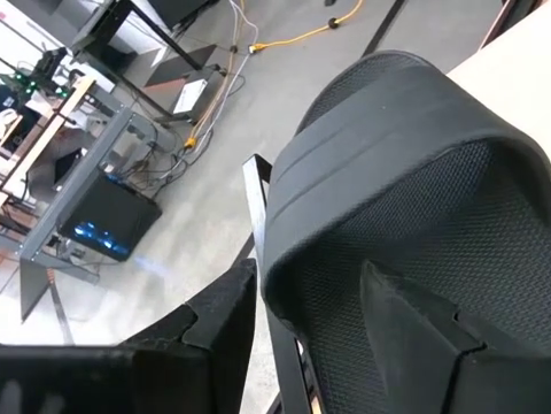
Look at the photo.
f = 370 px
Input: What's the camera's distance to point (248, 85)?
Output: Around 9.1 ft.
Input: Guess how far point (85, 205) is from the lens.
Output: I'd say 8.1 ft.
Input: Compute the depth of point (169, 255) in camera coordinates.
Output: About 7.6 ft.
